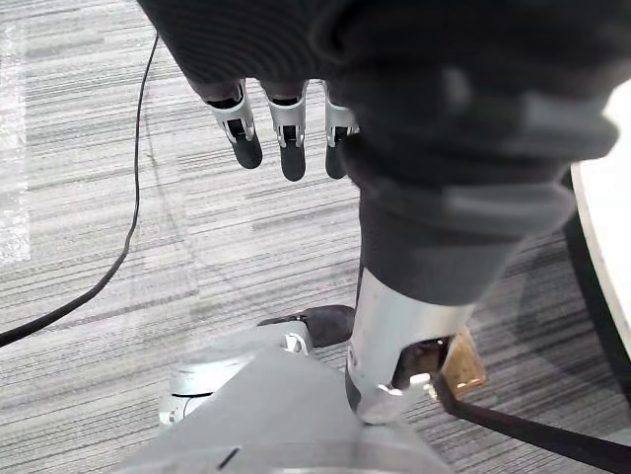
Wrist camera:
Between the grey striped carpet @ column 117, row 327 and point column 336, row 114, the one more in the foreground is point column 336, row 114.
